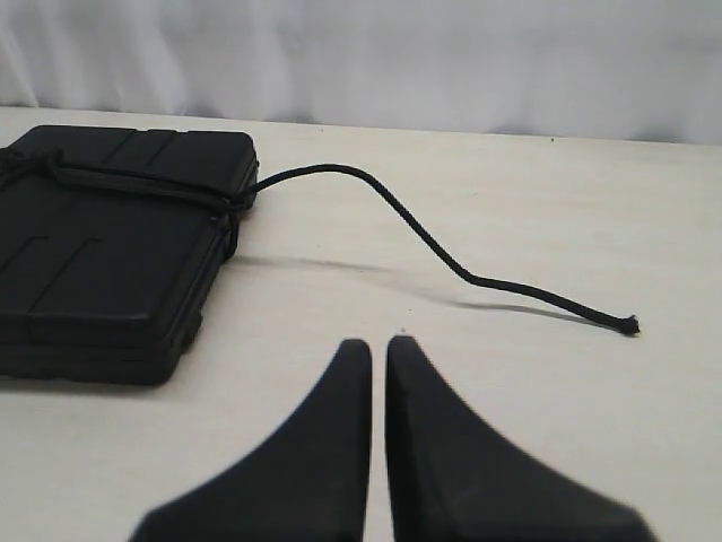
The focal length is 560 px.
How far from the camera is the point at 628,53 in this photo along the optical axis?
62.1 cm

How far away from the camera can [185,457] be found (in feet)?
1.018

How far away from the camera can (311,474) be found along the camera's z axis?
67mm

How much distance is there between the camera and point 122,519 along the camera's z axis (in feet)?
0.924

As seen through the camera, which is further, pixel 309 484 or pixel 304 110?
pixel 304 110

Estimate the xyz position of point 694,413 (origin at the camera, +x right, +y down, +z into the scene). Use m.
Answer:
(0.198, 0.085, 0.339)

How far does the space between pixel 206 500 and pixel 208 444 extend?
0.274m

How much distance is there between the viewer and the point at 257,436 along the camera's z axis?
321mm

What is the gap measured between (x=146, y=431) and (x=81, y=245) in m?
0.129

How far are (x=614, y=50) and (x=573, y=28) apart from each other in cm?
5.4

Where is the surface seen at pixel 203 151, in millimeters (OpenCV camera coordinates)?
(-134, -102, 472)

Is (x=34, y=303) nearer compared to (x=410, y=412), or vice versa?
(x=410, y=412)

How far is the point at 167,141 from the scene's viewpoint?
1.595ft

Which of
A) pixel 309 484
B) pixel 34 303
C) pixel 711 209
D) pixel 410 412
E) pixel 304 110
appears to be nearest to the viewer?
pixel 309 484

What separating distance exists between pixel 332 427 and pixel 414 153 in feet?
1.893

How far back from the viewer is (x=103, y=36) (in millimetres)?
656

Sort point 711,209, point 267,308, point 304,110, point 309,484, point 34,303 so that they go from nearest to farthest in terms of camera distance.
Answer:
point 309,484 → point 34,303 → point 267,308 → point 711,209 → point 304,110

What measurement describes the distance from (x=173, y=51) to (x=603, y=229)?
524 millimetres

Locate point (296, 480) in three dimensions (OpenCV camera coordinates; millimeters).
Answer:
(-7, 24, 66)

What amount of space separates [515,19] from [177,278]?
0.483 m

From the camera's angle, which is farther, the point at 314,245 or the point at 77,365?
the point at 314,245

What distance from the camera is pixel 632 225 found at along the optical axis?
512 mm

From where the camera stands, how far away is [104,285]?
332 mm
